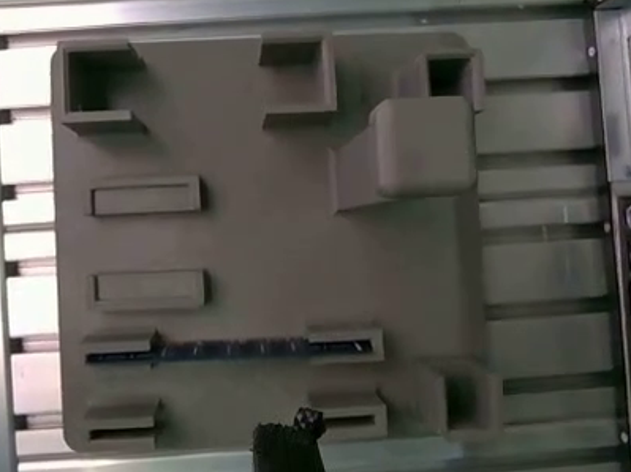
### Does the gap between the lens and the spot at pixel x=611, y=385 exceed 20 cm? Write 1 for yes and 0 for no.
1

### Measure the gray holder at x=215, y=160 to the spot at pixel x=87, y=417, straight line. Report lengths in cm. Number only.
14.0

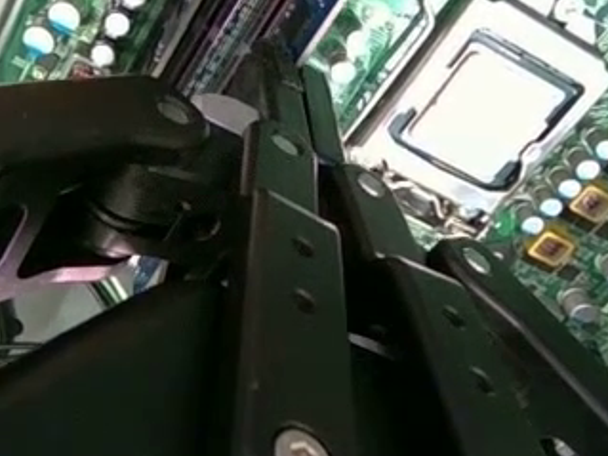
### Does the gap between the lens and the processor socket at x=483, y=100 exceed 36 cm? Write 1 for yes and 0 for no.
0

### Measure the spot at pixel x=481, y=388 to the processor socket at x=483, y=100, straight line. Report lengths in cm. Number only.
12.3

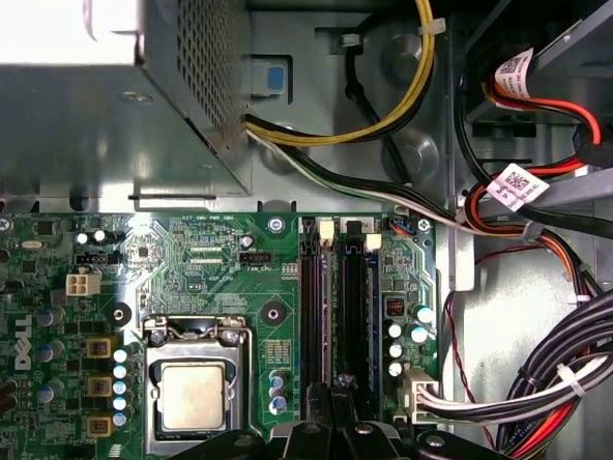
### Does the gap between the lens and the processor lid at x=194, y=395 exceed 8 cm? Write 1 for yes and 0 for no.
1

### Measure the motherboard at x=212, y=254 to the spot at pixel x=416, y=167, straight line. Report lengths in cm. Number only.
11.3

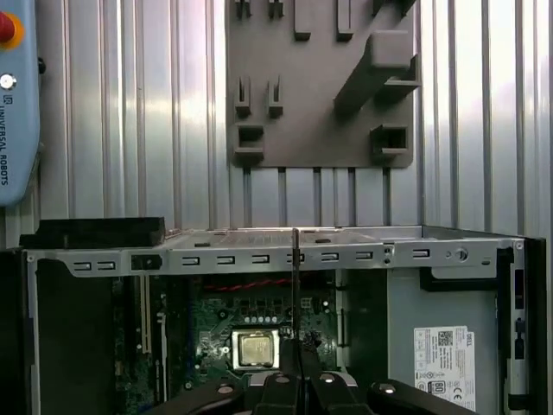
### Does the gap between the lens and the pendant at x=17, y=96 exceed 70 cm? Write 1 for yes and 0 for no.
0

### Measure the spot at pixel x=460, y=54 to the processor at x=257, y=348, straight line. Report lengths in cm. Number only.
40.3

